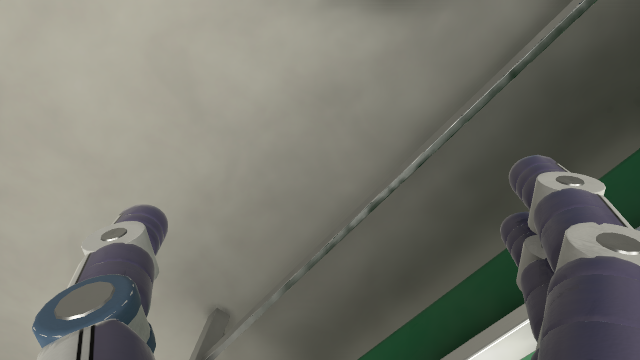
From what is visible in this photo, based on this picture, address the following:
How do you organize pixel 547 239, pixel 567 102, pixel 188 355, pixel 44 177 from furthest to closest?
pixel 188 355 > pixel 44 177 > pixel 567 102 > pixel 547 239

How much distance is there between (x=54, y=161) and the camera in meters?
1.141

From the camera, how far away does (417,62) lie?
97.8 cm

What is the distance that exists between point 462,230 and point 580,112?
526mm

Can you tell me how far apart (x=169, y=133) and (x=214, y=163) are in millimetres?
174

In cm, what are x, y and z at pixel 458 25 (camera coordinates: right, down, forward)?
(39.9, -44.5, 93.6)

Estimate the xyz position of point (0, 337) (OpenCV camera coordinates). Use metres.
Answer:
(-1.471, 0.725, 1.495)

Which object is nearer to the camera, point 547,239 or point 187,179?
point 547,239

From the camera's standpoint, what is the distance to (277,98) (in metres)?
1.032

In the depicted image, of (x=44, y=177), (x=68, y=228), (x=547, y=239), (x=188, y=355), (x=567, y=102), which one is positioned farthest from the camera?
(x=188, y=355)

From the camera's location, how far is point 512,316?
283 mm

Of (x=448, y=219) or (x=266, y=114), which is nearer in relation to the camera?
(x=266, y=114)

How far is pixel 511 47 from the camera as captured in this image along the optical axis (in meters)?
0.954

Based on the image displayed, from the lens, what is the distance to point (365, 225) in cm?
120.5

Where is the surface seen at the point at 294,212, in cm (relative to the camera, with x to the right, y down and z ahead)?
(-9.4, 11.9, 119.2)

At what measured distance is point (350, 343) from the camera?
1443 mm

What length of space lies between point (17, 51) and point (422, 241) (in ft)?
4.845

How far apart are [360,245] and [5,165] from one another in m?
1.309

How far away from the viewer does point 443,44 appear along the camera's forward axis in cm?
95.6

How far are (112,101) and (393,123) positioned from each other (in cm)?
91.3

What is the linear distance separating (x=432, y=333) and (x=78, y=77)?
121.3cm

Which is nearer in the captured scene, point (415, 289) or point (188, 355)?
point (415, 289)

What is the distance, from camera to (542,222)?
8.6 centimetres
